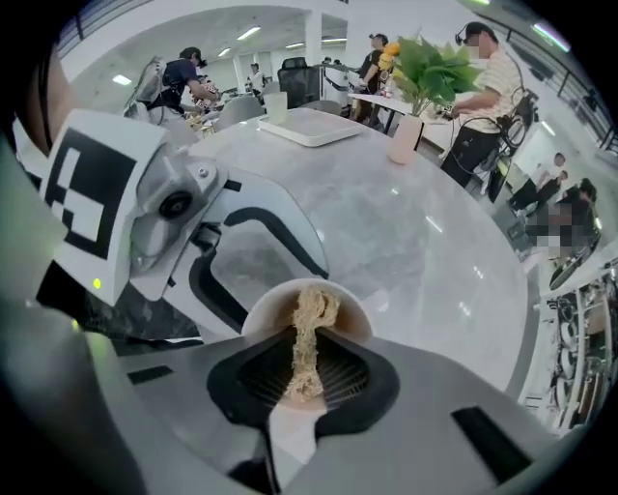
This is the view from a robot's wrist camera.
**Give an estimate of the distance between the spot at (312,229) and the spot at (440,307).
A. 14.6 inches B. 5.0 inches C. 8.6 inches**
C

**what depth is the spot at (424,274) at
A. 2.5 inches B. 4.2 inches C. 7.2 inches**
C

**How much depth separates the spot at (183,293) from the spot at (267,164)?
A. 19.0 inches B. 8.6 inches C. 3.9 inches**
B

